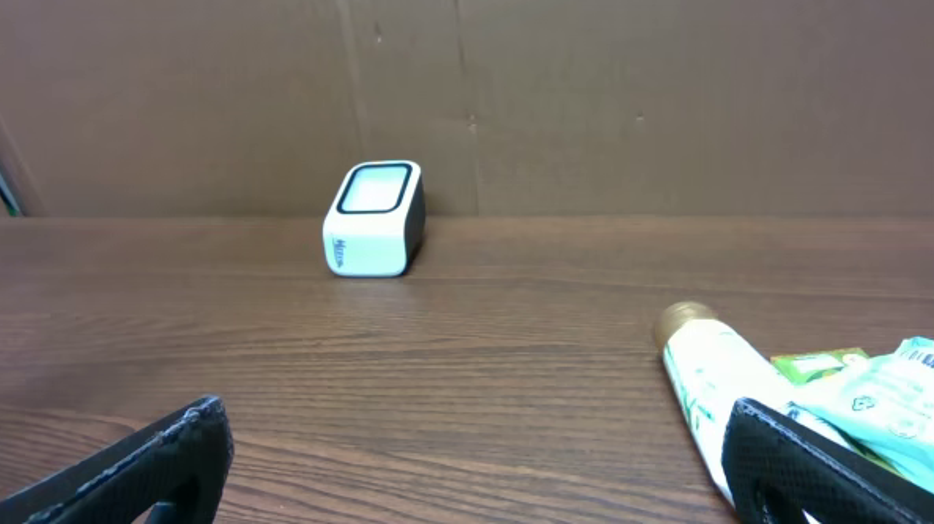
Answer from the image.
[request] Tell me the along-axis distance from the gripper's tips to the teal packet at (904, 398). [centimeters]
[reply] 11.4 cm
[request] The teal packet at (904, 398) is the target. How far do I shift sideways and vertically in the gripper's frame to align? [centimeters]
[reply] 20.1 cm right; 9.6 cm down
